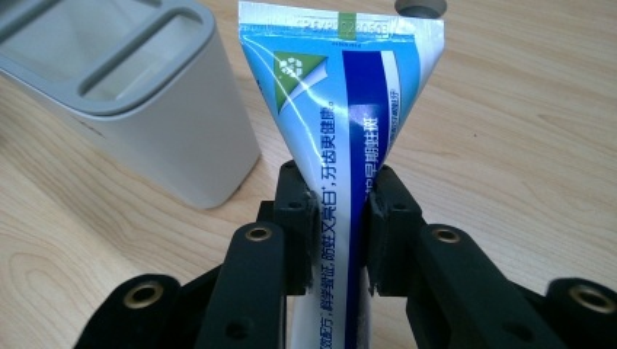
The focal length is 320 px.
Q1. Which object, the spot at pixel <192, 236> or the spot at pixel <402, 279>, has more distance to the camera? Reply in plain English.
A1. The spot at pixel <192, 236> sits farther back.

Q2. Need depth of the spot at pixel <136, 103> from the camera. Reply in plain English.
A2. The depth is 12.6 centimetres.

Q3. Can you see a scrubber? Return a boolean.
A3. false

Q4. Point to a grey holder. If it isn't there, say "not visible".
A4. <137, 102>

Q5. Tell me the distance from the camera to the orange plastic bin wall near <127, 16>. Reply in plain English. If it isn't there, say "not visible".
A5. not visible

